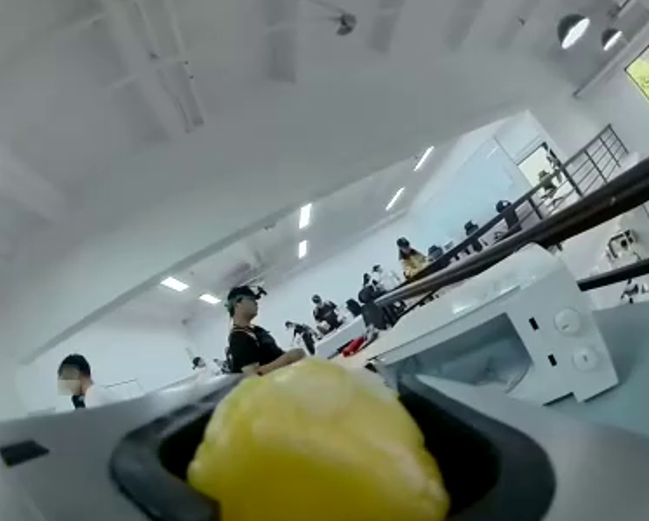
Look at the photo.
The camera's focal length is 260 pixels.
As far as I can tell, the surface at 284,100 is 2.43 metres from the camera.
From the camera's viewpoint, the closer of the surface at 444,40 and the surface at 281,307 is the surface at 444,40.
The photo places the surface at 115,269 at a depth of 1.92 metres.
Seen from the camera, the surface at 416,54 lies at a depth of 2.96 metres.
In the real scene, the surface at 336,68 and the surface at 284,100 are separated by 0.83 metres, point to point.
